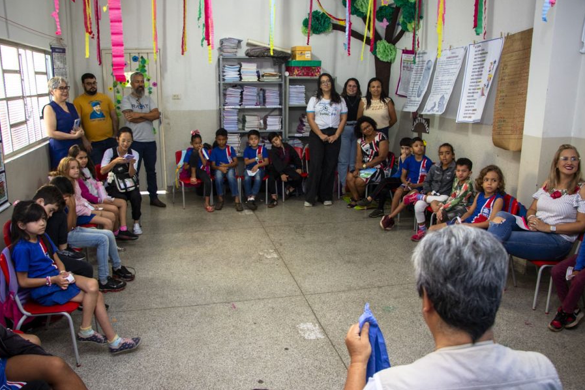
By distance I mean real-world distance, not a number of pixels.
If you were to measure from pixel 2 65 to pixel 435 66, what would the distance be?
15.4ft

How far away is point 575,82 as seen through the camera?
4.11 metres

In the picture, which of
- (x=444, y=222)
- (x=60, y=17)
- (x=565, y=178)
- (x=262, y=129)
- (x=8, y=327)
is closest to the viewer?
(x=8, y=327)

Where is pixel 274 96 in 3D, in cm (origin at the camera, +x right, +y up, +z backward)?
(-27, 146, -731)

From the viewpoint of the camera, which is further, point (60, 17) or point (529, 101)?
point (60, 17)

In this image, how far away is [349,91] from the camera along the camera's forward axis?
6898 mm

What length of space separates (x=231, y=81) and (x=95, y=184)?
2847 millimetres

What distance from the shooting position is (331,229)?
564 cm

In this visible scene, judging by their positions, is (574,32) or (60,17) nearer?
(574,32)

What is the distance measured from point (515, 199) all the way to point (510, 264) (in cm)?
56

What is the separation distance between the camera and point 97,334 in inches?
120

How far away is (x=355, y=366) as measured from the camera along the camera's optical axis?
1403 mm

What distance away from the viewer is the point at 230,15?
280 inches

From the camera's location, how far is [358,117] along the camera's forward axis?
6.81 m

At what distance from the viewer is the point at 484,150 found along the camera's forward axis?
523 cm

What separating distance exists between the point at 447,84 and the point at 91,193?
4.06m

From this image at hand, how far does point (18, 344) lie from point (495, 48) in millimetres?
4737

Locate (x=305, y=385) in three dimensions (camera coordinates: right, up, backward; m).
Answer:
(0.07, -1.04, -2.72)

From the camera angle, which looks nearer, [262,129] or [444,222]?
[444,222]

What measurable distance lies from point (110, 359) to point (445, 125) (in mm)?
4587

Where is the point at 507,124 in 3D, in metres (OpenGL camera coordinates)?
(2.02, 0.66, -4.66)

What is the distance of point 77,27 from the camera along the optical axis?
21.8 ft

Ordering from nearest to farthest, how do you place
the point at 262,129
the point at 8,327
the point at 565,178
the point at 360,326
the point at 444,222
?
1. the point at 360,326
2. the point at 8,327
3. the point at 565,178
4. the point at 444,222
5. the point at 262,129
